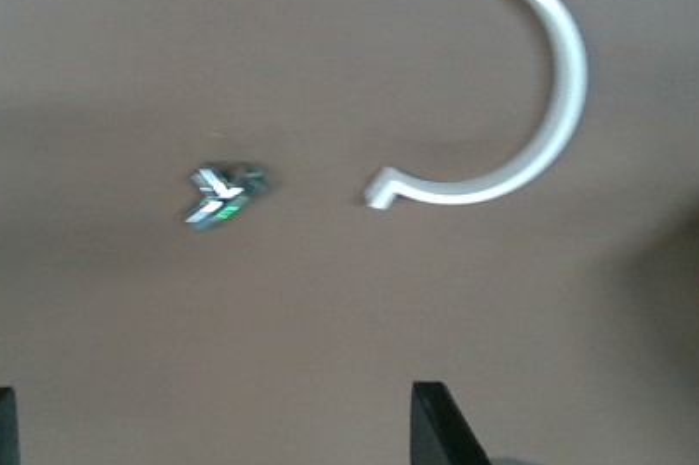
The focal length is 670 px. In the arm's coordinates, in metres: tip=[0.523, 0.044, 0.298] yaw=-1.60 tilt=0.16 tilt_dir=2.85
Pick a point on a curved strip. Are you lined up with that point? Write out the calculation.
Curved strip: at (548, 143)
Spot straight below the gripper: (262, 132)
Offset right in the picture ≈ 0.189 m
Offset up in the picture ≈ -0.007 m
Picture right, in the arm's axes = (cos(yaw), sin(yaw)) = (cos(-1.60), sin(-1.60)) = (-0.029, -1.000)
Picture up, in the arm's axes = (-sin(yaw), cos(yaw)) = (1.000, -0.029)
Move = offset right × picture right + offset up × picture up = 0.189 × (-0.029, -1.000) + (-0.007) × (1.000, -0.029) = (-0.012, -0.189) m
New position = tip + move = (0.523, 0.044) + (-0.012, -0.189) = (0.511, -0.145) m
Length of the move = √((-0.012)² + (-0.189)²) = 0.189 m
Lined up (within 0.02 m)? 0.189 ≥ 0.02, so no
